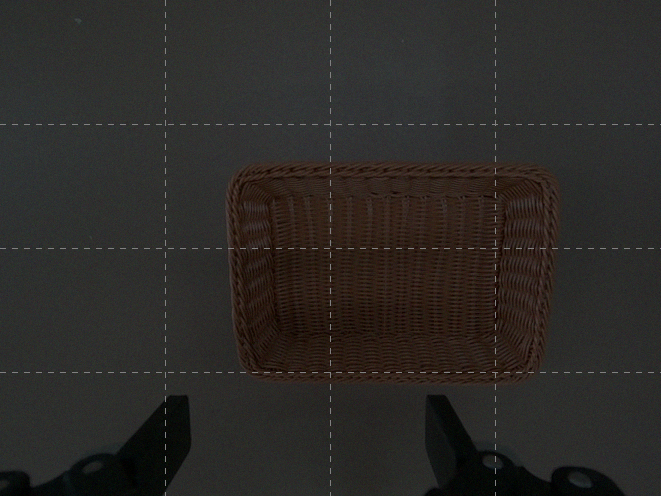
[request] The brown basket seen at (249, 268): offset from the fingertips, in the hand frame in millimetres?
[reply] Left 82 mm, up 21 mm, forward 276 mm.
